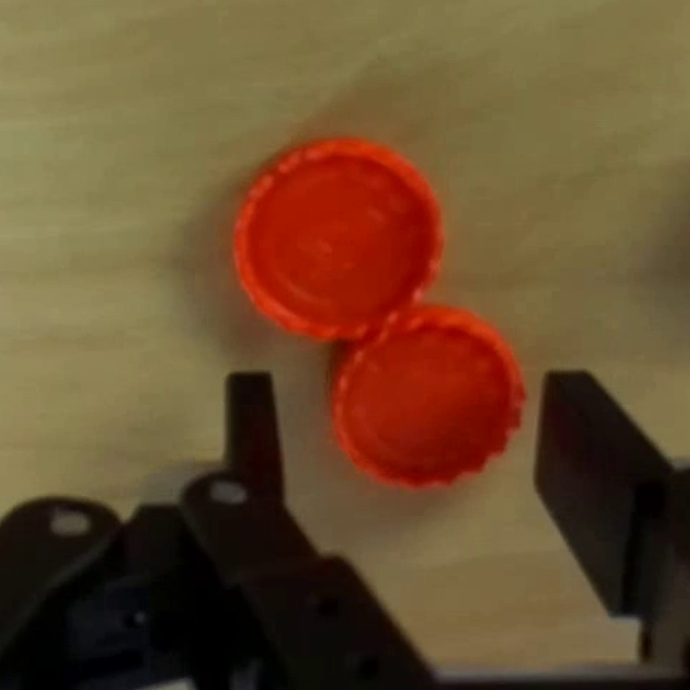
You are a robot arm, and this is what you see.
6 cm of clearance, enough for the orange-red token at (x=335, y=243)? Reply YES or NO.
YES

